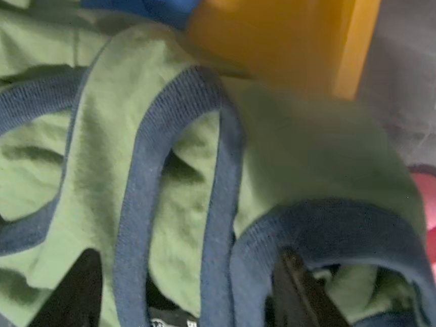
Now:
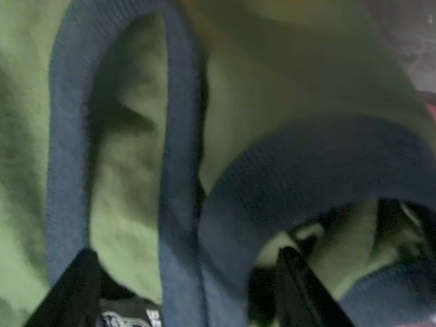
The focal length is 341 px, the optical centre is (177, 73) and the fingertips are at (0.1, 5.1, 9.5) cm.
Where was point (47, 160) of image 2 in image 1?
[123, 195]
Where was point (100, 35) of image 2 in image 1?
[180, 123]
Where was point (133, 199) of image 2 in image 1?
[185, 232]
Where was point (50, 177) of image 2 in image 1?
[124, 208]
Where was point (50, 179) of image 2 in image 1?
[124, 210]
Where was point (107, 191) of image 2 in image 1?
[166, 224]
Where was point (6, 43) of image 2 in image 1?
[106, 110]
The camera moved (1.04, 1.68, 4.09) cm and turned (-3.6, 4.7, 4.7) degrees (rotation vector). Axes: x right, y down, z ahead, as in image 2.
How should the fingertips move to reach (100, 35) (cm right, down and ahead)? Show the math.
Match in image 1: (180, 123)
Lens distortion: small, but non-square pixels can throw off triangulation
Depth by eye ≈ 8.3 cm
Right of the camera = (x - centre x) · depth / focal length = (100 - 177) · 8.3 / 341 = -1.9 cm
Down from the camera = (y - centre y) · depth / focal length = (35 - 73) · 8.3 / 341 = -0.9 cm
From the fingertips = (right, down, depth) - fingertips = (-1.9, -0.9, 8.3) - (0.1, 5.1, 9.5) = (-2.0, -6.0, -1.2) cm
Between the fingers? no
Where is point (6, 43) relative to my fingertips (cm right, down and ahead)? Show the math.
Match in image 1: (106, 110)
Lens distortion: small
Corrected for the turn = (106, 110) rotated by (3.6, -4.7, -4.7) degrees = (79, 96)
Shift in x = 79 - 6 = 73 px
Pixels from centre = 79 - 177 = -98 px
Depth = (focal length · move right - pixels from centre · move ahead) / shift = (341 · 1.04 - (-98) · 4.09) / 73 = (354.64 - (-400.82)) / 73 = 755.46 / 73 = 10.3 cm
Right of the camera = (x - centre x) · depth / focal length = (6 - 177) · 10.3 / 341 = -5.2 cm
Down from the camera = (y - centre y) · depth / focal length = (43 - 73) · 10.3 / 341 = -0.9 cm
From the fingertips = (right, down, depth) - fingertips = (-5.2, -0.9, 10.3) - (0.1, 5.1, 9.5) = (-5.3, -6.0, 0.8) cm
Between the fingers? no
